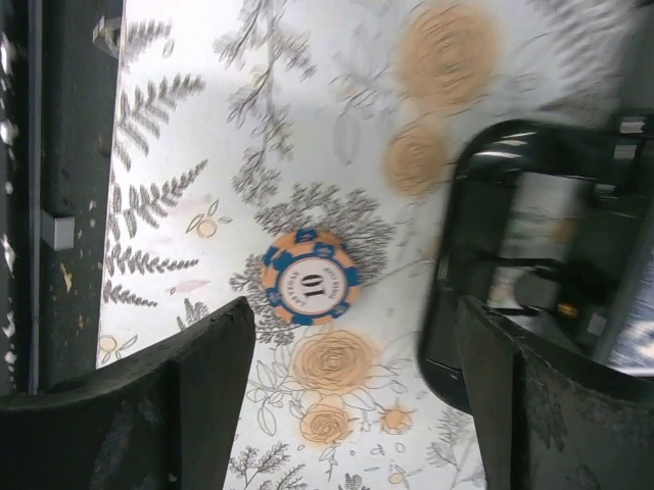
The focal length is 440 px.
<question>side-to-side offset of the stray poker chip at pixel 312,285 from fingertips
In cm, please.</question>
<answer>Approximately 1.8 cm left.</answer>
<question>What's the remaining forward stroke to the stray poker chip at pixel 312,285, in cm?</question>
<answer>Approx. 2.8 cm.</answer>
